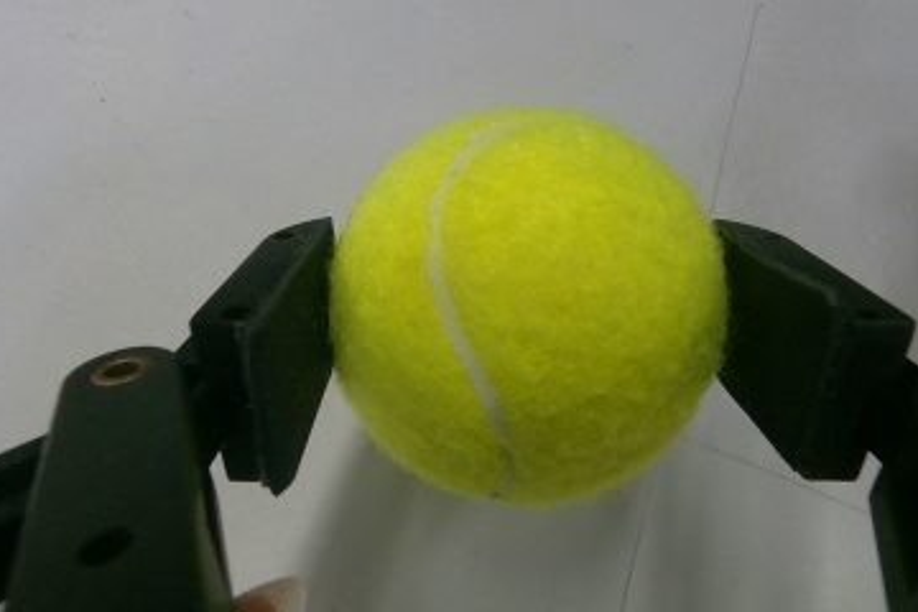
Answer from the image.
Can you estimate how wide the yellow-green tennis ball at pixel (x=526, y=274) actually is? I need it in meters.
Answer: Close to 0.065 meters.
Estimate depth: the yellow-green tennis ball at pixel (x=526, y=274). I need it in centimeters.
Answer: I'd estimate 7.8 centimeters.
